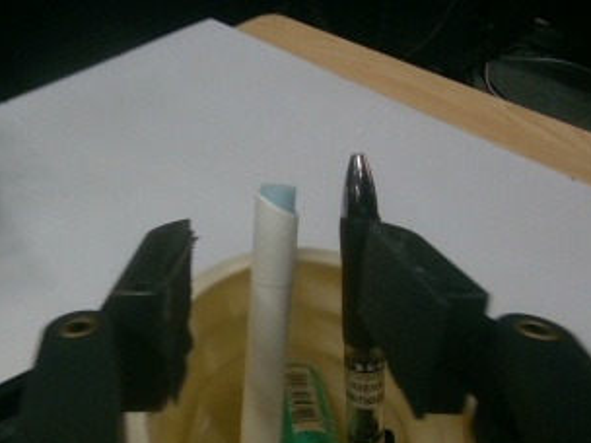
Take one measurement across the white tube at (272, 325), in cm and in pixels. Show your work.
Real size ≈ 1.1 cm
Edge pixels: (249, 324), (286, 327)
Size in the image = √((286 − 249)² + (327 − 324)²) = 37 px
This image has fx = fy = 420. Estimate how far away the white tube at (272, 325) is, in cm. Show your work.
Distance = focal length × real size / size in the image = 420 × 1.1 / 37 = 12.5 cm
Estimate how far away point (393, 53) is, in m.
1.40
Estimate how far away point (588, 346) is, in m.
0.21
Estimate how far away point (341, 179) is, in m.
0.30
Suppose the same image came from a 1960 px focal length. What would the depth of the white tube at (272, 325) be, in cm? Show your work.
Distance = focal length × real size / size in the image = 1960 × 1.1 / 37 = 58.3 cm
